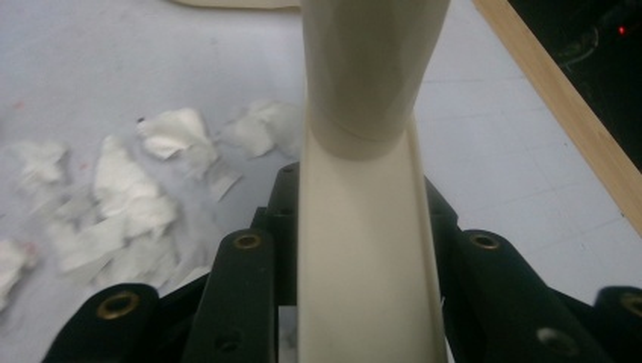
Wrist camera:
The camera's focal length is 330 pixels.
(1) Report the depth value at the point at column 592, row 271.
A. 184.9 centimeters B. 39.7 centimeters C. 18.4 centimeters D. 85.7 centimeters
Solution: C.
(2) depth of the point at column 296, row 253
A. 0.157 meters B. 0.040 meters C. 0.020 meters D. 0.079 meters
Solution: D.
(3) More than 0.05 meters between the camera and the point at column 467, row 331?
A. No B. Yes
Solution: B.
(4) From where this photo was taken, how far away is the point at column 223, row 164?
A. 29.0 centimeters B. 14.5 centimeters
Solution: B.
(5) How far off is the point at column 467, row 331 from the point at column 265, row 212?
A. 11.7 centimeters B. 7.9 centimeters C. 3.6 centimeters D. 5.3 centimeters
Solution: D.
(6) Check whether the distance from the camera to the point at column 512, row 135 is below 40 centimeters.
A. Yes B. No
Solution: A.
